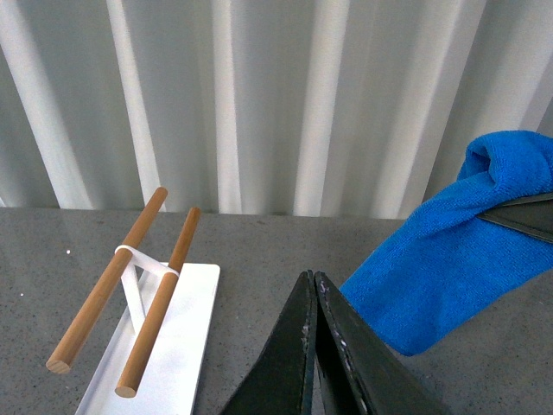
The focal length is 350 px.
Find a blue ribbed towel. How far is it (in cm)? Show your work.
Position in the image: (450, 261)
Edge pixels: (426, 202), (519, 286)
Size in the image = sqrt((519 - 426)^2 + (286 - 202)^2) = 125 px
Real size: about 7.9 cm
Distance = focal length * real size / size in the image = 350 * 7.9 / 125 = 22.1 cm
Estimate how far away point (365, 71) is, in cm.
53.7
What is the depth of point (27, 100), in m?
0.527
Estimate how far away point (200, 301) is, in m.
0.447
